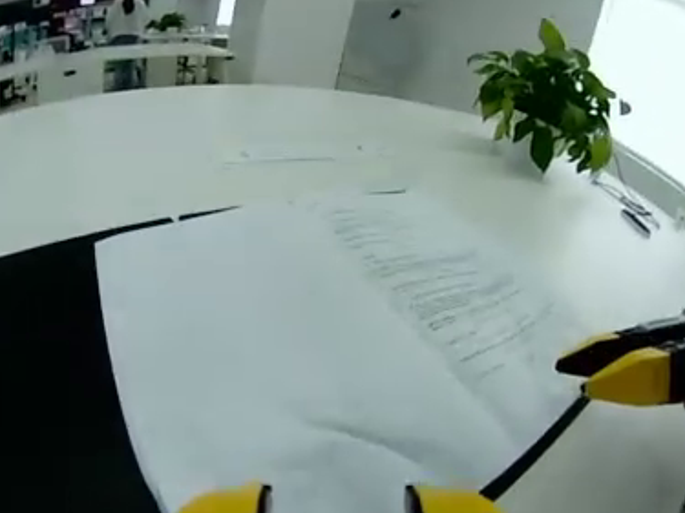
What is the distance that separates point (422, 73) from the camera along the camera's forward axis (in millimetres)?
2908

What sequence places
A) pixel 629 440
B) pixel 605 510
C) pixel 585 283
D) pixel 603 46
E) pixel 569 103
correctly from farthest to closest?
1. pixel 603 46
2. pixel 569 103
3. pixel 585 283
4. pixel 629 440
5. pixel 605 510

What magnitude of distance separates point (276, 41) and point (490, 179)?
2.441m

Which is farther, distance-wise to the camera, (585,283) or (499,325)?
(585,283)

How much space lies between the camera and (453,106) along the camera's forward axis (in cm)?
276.3

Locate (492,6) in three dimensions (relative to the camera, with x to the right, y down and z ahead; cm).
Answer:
(109.3, -190.3, 226.2)

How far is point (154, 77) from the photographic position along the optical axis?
4.049 meters

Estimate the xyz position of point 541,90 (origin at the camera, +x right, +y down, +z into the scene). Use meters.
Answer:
(0.445, -0.391, 0.731)

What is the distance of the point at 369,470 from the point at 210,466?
0.076 m

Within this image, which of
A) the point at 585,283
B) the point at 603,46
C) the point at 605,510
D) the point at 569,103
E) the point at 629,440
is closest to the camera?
the point at 605,510

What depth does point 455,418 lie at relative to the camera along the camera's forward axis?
0.196 m

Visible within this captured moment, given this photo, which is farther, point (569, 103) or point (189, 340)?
point (569, 103)

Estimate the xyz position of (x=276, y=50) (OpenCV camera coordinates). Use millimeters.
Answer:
(-470, -1543, 2528)

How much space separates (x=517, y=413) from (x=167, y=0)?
782.7cm

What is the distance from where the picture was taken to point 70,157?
417 millimetres

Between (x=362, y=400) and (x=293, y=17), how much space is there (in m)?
2.921

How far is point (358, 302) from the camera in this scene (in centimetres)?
26.8

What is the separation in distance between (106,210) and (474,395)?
0.352 m

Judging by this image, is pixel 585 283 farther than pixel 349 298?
Yes

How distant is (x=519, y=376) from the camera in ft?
0.763

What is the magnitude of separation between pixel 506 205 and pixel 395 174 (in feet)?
0.605

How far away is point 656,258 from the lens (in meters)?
0.632

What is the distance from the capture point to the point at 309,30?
2.571m
